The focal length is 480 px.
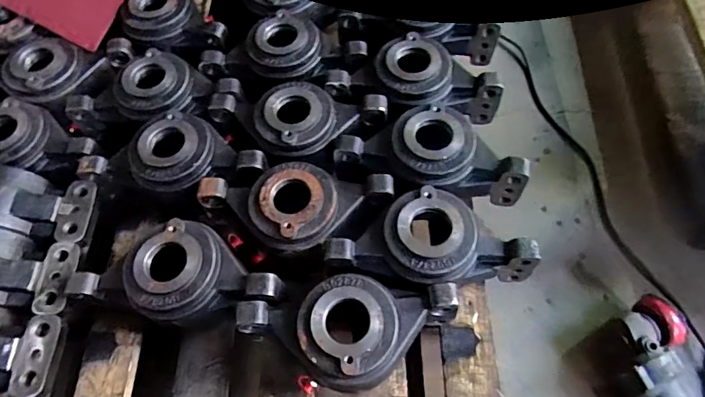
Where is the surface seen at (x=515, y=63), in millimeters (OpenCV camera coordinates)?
(278, -231, 816)

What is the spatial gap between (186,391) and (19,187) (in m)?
0.307

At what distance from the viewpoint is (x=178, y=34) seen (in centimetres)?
69.9

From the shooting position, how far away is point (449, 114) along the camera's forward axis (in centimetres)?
56.2

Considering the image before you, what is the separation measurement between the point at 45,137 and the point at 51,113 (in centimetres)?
5.0

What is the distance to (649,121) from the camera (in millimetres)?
729

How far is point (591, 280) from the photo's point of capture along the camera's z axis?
2.142 ft

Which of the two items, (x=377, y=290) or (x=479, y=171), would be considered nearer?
(x=377, y=290)

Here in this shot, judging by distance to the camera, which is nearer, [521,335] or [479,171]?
[479,171]

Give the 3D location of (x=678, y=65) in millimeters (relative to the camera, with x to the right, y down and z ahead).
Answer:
(527, -215, 771)

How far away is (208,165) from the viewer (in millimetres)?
581

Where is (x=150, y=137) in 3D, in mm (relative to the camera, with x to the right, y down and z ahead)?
(-244, -74, 576)

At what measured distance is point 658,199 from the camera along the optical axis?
0.694 meters

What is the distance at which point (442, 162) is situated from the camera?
0.545 metres

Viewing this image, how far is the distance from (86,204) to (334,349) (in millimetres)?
360

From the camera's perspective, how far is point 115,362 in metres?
0.545

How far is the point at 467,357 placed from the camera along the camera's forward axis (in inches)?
20.81

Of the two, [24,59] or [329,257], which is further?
[24,59]

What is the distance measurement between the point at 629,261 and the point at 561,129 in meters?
0.225

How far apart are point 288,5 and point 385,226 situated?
367 mm

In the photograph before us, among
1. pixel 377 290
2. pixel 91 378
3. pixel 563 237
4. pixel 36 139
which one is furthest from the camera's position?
pixel 563 237

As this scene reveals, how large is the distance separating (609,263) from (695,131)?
0.244 meters

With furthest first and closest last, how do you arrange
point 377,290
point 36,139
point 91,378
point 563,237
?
point 563,237 → point 36,139 → point 91,378 → point 377,290
